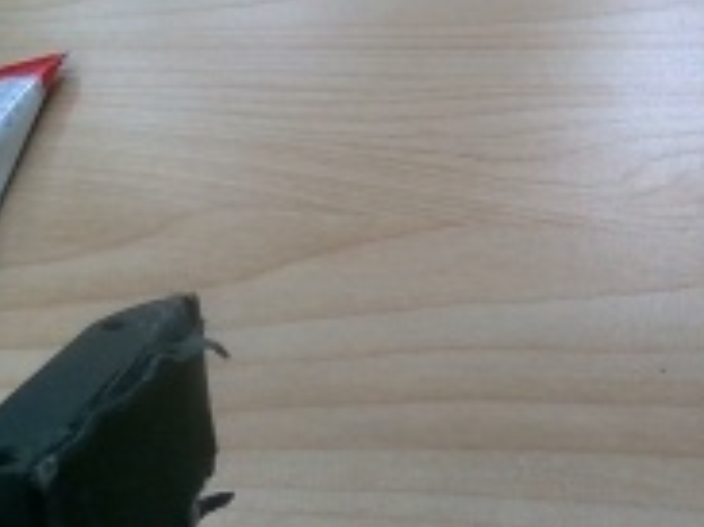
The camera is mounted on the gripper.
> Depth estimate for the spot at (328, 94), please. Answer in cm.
21.3 cm.
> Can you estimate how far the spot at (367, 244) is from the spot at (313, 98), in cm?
5.7 cm.
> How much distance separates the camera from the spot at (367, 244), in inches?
6.8 in.
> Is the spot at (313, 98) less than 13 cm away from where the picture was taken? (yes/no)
No.
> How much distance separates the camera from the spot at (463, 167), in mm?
185 mm.
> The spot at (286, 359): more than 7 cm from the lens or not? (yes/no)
Yes.
